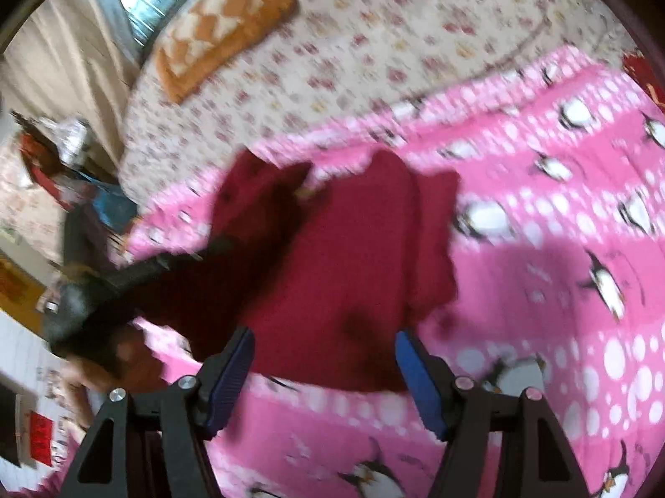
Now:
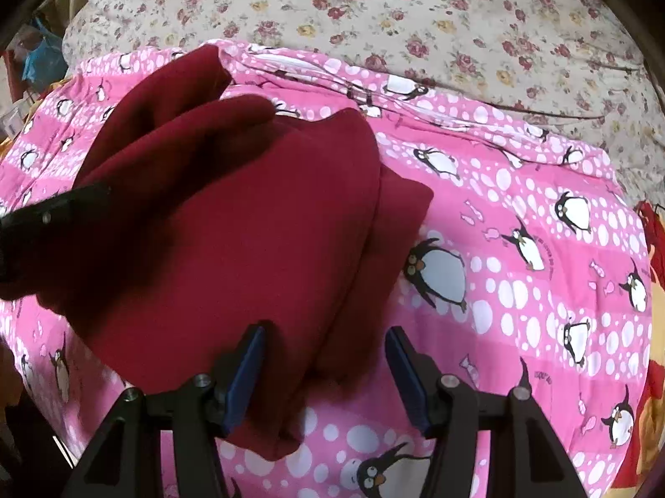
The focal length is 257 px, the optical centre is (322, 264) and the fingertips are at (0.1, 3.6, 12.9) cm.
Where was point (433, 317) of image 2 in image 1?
[492, 251]
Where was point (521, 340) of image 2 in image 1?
[577, 235]
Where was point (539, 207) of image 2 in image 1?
[548, 132]
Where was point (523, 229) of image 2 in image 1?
[543, 157]
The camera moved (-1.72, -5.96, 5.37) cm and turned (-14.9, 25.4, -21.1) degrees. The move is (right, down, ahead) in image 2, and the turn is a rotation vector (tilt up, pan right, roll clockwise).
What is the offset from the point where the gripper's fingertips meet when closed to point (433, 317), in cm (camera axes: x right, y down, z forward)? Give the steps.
In image 1: (492, 251)
Lens distortion: noticeable, but triangulation still works here
With the camera's turn undone = (492, 251) rotated by (14.9, -25.4, 21.1) degrees = (368, 225)
Parallax in y = 225 - 317 = -92 px
Pixels from centre = 225 - 264 = -39 px
Depth = (focal length * move down - pixels from centre * move ahead) / parallax = (257 * (-5.96) - (-39) * 5.37) / (-92) = (-1531.72 - (-209.43)) / (-92) = -1322.29 / (-92) = 14.4 cm
Right of the camera: about 6.7 cm
Down from the camera: about 3.2 cm
From the fingertips = (right, down, depth) - fingertips = (6.7, 3.2, 14.4) - (0.1, 3.6, 12.9) = (6.6, -0.4, 1.5) cm
Is that point where the fingertips would close? no
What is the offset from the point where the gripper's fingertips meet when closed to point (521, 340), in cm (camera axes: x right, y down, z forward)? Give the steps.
In image 1: (577, 235)
Lens distortion: noticeable, but triangulation still works here
With the camera's turn undone = (577, 235) rotated by (14.9, -25.4, 21.1) degrees = (422, 237)
Parallax in y = 237 - 340 = -103 px
Pixels from centre = 237 - 264 = -27 px
Depth = (focal length * move down - pixels from centre * move ahead) / parallax = (257 * (-5.96) - (-27) * 5.37) / (-103) = (-1531.72 - (-144.99)) / (-103) = -1386.73 / (-103) = 13.5 cm
Right of the camera: about 14.1 cm
Down from the camera: about 5.3 cm
From the fingertips = (right, down, depth) - fingertips = (14.1, 5.3, 13.5) - (0.1, 3.6, 12.9) = (14.0, 1.7, 0.6) cm
Is that point where the fingertips would close? no
